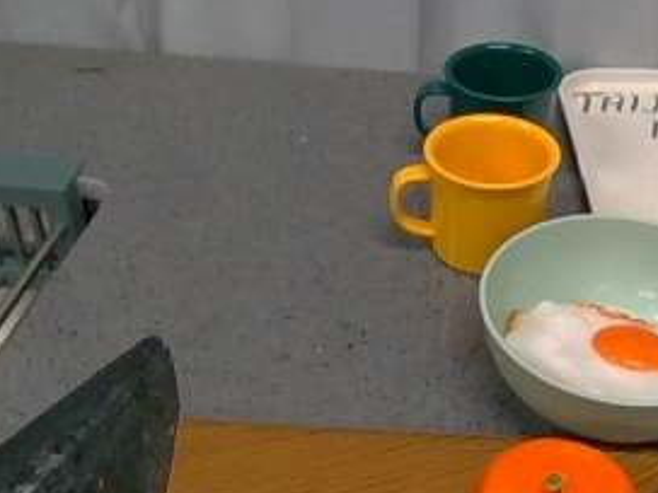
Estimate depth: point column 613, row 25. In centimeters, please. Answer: 70.5 cm
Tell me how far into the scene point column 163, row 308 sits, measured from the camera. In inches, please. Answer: 21.5 in
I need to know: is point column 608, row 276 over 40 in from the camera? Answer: no
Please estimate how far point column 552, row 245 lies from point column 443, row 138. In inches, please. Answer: 4.0 in
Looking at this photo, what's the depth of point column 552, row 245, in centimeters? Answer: 49.3 cm
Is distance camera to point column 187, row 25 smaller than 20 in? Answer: no
